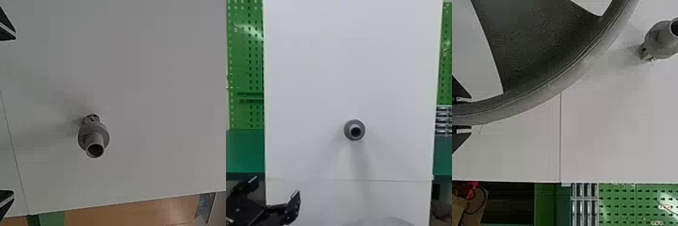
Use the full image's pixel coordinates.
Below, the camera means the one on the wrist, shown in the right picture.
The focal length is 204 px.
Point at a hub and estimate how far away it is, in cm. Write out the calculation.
Pixel: (665, 39)
Edge pixels: (654, 60), (675, 17)
Span in pixels = √((675 − 654)² + (60 − 17)²) = 48 px
Physical span ≈ 8.4 cm
Depth = focal length × physical span / span in pixels = 204 × 8.4 / 48 = 35.7 cm
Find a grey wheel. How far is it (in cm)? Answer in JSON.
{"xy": [540, 89], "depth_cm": 11.9}
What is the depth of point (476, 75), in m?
0.46
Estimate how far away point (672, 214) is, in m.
1.25
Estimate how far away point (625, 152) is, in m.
0.44
